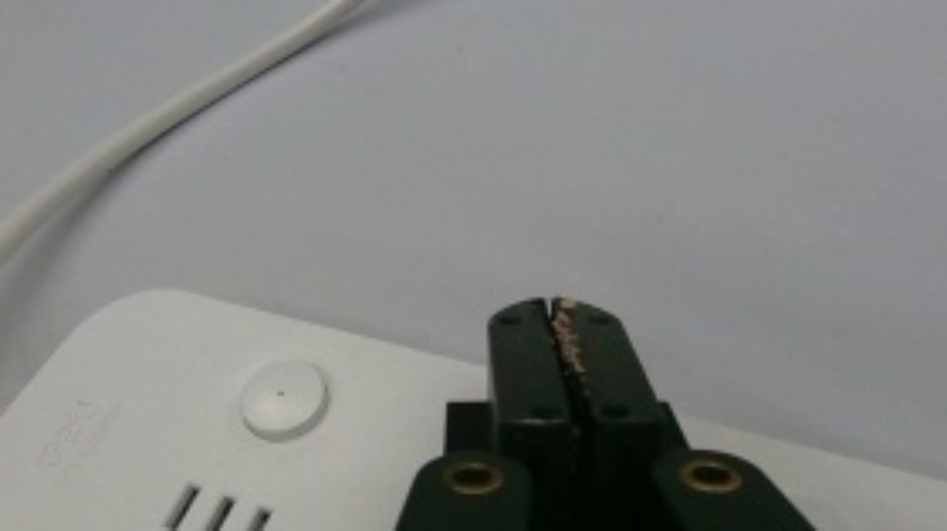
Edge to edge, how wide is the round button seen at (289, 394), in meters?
0.014 m
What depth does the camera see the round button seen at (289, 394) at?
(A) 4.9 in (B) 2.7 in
(A) 4.9 in
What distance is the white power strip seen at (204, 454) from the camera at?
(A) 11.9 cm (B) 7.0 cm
(A) 11.9 cm
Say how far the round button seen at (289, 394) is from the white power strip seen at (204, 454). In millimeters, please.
16 mm
